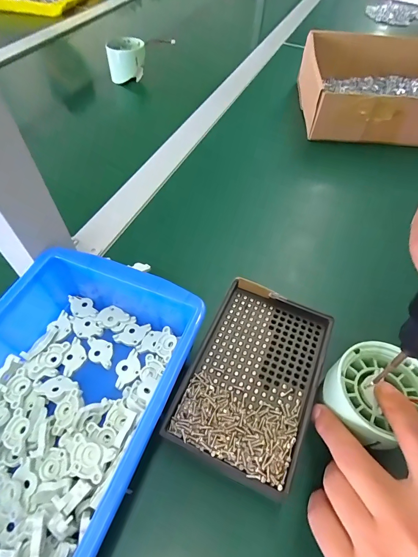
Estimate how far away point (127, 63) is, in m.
0.534
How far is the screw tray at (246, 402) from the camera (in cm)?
24.4
